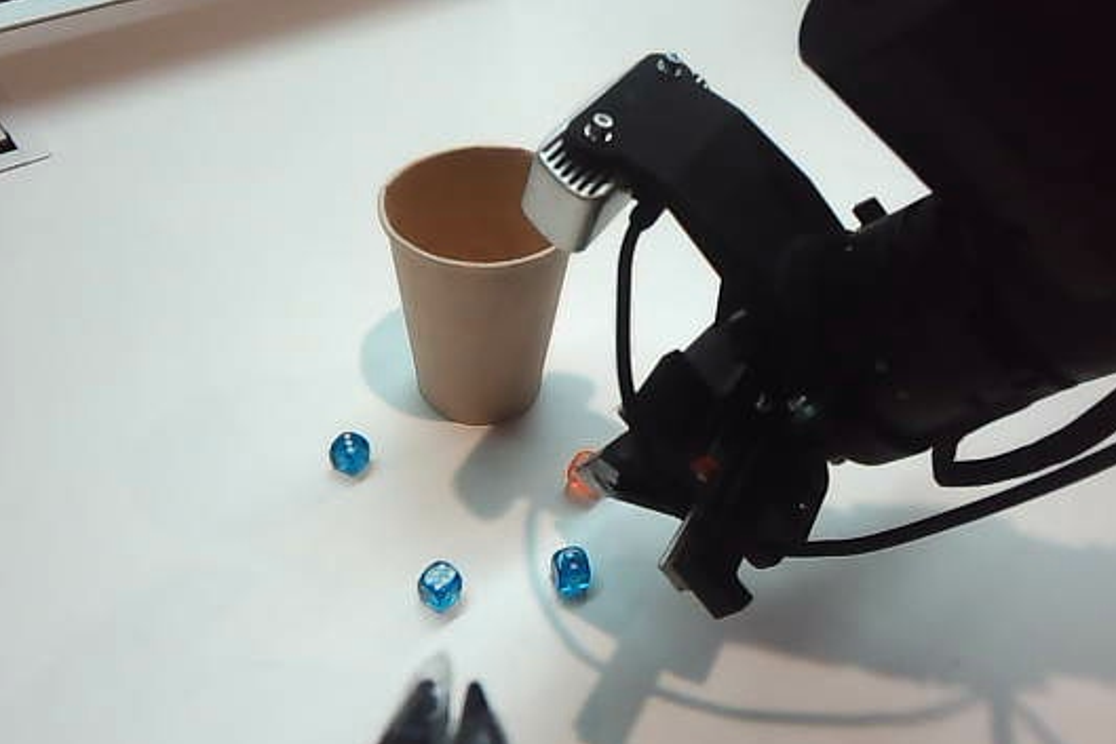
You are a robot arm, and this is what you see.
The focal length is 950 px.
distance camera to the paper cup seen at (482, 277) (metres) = 0.32
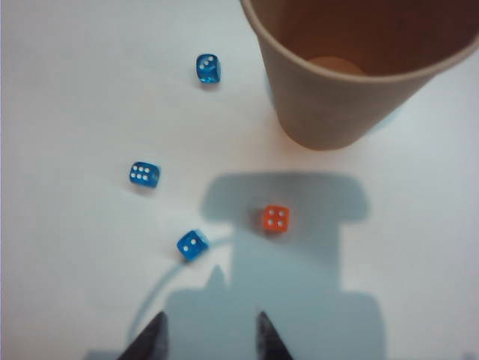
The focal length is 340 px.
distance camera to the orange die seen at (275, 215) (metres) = 0.17
